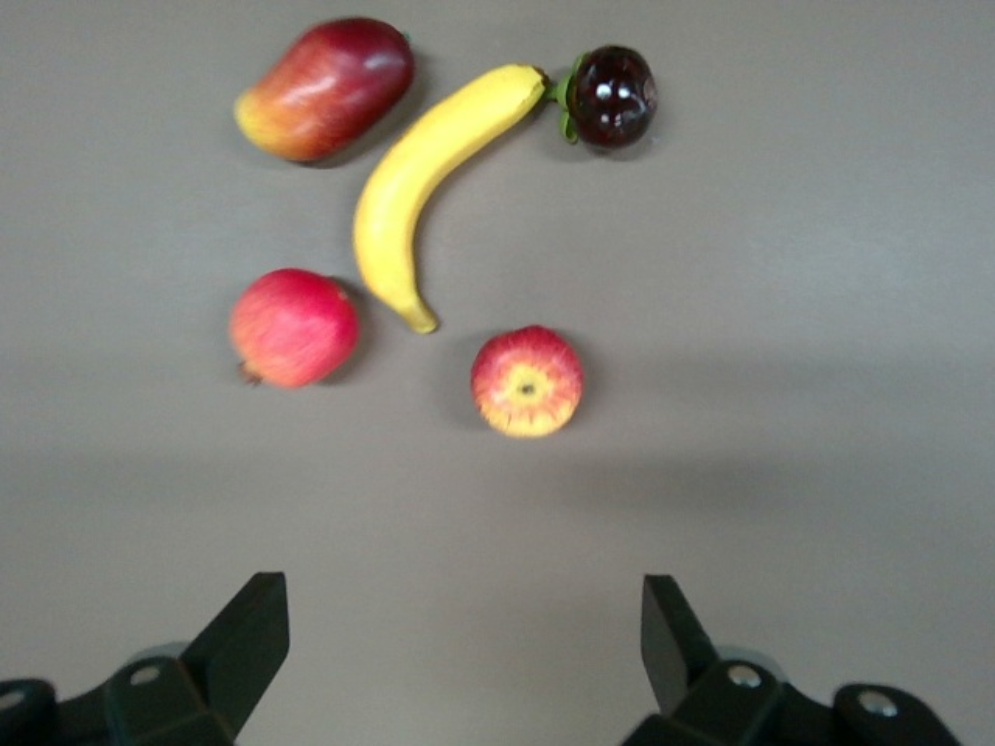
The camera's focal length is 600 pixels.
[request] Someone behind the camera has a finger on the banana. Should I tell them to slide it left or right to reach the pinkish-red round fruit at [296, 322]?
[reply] Left.
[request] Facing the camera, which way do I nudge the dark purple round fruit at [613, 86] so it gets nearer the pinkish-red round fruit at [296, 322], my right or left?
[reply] Right.
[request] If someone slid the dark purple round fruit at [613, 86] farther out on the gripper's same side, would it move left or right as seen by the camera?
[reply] Right.
